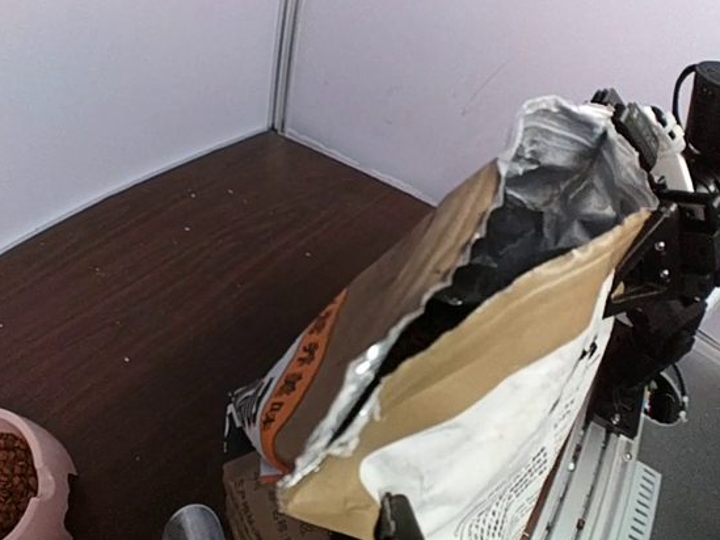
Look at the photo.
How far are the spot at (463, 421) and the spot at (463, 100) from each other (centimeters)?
Close to 67.0cm.
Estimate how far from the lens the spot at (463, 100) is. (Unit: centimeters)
Around 67.2cm.
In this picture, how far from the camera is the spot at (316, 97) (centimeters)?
82.9cm.
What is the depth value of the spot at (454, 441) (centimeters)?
Approximately 9.7cm.
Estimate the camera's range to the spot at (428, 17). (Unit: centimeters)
Somewhere near 63.5cm.
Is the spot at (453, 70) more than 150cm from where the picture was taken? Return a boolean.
false
